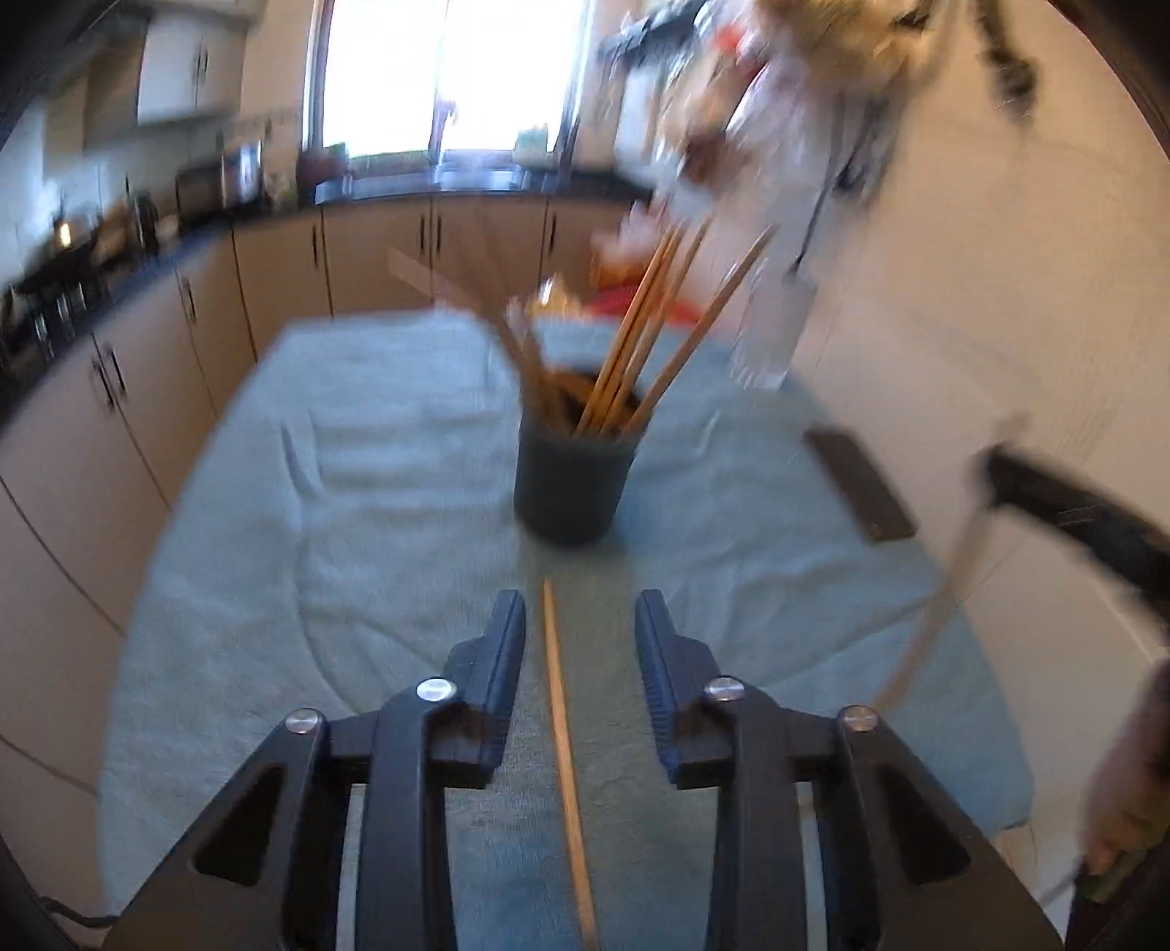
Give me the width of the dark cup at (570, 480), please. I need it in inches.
I'd put it at 2.7 inches.
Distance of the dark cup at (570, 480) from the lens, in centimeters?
The dark cup at (570, 480) sits about 26.2 centimeters away.
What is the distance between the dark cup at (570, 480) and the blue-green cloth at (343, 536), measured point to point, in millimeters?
About 168 millimeters.
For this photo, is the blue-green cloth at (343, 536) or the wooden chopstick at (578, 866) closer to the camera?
That's the wooden chopstick.
